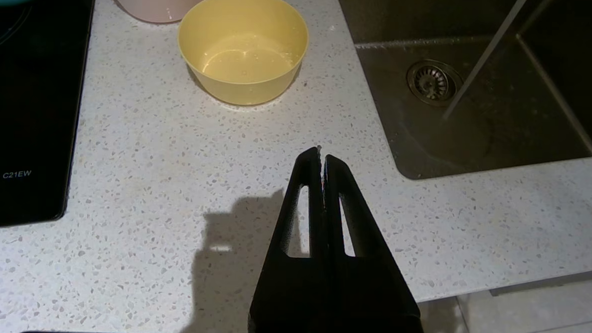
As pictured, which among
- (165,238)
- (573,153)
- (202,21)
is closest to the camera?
(165,238)

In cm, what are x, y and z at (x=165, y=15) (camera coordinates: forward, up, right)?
(35.1, 16.4, -14.2)

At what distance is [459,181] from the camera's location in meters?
0.289

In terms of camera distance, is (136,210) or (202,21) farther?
(202,21)

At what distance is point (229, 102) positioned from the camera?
31.2 centimetres

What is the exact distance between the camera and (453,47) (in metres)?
0.690

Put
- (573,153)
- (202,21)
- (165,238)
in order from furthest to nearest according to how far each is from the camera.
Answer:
1. (573,153)
2. (202,21)
3. (165,238)

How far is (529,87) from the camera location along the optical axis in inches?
25.55

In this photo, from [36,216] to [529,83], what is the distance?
0.806m

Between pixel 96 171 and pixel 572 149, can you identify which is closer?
pixel 96 171

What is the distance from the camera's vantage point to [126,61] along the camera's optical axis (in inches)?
13.11

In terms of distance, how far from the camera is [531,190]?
0.290 meters

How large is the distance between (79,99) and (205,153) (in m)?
0.138

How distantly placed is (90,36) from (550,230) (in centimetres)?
48.2

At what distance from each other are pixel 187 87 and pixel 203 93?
0.73 inches

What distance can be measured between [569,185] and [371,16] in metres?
0.453

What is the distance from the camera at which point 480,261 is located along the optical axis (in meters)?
0.258

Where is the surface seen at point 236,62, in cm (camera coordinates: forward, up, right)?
(33.6, 10.7, -6.2)

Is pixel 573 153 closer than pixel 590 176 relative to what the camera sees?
No

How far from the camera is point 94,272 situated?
239mm

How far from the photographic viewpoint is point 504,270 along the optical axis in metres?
0.256

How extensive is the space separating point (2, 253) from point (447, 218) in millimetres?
354

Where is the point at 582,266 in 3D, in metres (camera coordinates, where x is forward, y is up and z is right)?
(0.262, -0.080, 0.230)
